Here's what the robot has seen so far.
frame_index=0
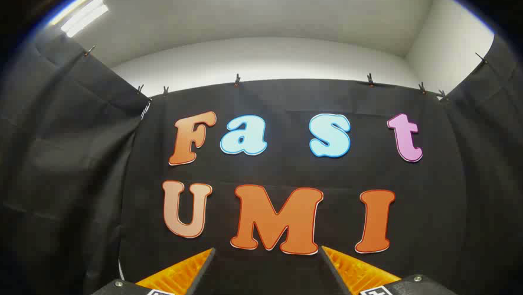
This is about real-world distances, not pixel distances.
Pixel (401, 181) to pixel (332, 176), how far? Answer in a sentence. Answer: Pixel (332, 176) lies at a distance from pixel (401, 181) of about 30 cm.
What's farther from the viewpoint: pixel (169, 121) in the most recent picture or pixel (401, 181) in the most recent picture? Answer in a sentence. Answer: Measured from the camera, the farther of pixel (169, 121) in the most recent picture and pixel (401, 181) in the most recent picture is pixel (169, 121) in the most recent picture.
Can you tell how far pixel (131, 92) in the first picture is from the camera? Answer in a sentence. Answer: The range from the camera to pixel (131, 92) in the first picture is 113 cm.
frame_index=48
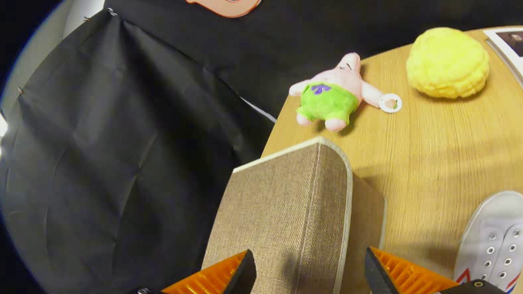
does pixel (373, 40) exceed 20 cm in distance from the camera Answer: yep
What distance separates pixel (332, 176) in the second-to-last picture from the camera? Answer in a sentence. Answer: From the lens, pixel (332, 176) in the second-to-last picture is about 73 cm away.
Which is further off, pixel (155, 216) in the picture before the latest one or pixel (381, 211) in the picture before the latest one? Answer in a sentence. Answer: Of pixel (155, 216) in the picture before the latest one and pixel (381, 211) in the picture before the latest one, the more distant from the viewpoint is pixel (155, 216) in the picture before the latest one.
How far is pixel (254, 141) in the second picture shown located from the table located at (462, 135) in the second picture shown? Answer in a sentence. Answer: The table located at (462, 135) in the second picture shown lies at a distance from pixel (254, 141) in the second picture shown of about 97 cm.
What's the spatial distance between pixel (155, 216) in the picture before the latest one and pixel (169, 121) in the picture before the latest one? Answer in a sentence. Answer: Pixel (169, 121) in the picture before the latest one lies at a distance from pixel (155, 216) in the picture before the latest one of about 68 cm.
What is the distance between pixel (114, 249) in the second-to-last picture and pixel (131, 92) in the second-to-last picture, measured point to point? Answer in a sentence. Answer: From pixel (114, 249) in the second-to-last picture to pixel (131, 92) in the second-to-last picture it is 121 cm.
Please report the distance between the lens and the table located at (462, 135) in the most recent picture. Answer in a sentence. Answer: The table located at (462, 135) in the most recent picture has a depth from the camera of 24 cm.
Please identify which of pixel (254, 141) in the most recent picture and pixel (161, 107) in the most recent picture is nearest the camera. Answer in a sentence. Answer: Of pixel (254, 141) in the most recent picture and pixel (161, 107) in the most recent picture, the camera is closer to pixel (161, 107) in the most recent picture.
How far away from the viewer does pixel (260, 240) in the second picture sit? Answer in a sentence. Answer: The camera sees pixel (260, 240) in the second picture at a depth of 21 cm.
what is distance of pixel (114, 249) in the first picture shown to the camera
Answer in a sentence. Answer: Pixel (114, 249) in the first picture shown is at a depth of 73 cm.
